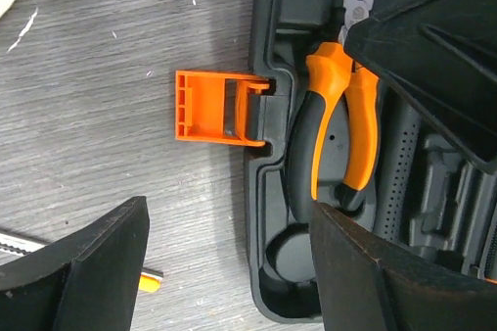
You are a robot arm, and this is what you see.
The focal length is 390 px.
- Which side of centre would the black tool case seen at [446, 217] appear on in a copy of this photo wrongly mirrored left-to-right twice, right or left?
= right
- Hit the pliers seen at [336, 75] sideways toward the farthest side edge of the frame. Which way is that, left or right?
= left
- Would cropping away the left half of the photo leave the part of the black tool case seen at [446, 217] in it?
= yes
